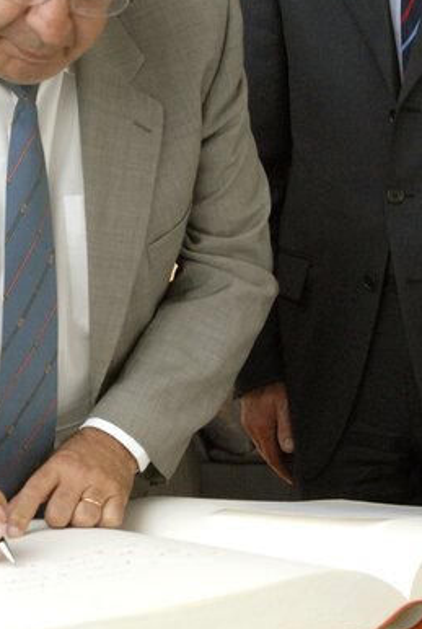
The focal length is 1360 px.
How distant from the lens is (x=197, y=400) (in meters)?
1.49

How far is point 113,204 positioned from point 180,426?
0.82ft

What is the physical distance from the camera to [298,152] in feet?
6.69

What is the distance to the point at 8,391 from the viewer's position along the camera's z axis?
4.63 ft

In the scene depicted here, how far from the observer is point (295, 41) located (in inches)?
80.5

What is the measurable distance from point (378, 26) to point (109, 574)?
4.02 feet

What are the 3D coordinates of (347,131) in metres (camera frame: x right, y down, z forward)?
(0.20, -0.27, 2.00)

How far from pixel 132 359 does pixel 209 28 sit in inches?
16.5

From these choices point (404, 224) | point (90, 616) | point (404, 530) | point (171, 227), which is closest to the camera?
point (90, 616)

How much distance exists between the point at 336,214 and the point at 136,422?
0.69 meters

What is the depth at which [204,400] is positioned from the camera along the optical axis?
150 cm

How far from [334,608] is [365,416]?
1.07 metres

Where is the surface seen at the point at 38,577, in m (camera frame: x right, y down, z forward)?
(-0.12, 0.19, 1.00)

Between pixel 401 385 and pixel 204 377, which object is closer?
pixel 204 377

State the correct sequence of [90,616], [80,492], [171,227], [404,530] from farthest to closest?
[171,227] > [80,492] > [404,530] > [90,616]

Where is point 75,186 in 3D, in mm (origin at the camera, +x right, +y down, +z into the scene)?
(-152, -143, 1515)

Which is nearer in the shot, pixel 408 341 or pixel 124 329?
pixel 124 329

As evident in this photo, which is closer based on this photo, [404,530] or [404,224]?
[404,530]

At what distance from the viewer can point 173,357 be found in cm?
150

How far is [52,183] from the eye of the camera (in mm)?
1507

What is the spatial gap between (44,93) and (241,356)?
1.22 ft

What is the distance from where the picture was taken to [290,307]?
6.78ft

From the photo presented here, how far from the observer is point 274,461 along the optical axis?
7.24 ft
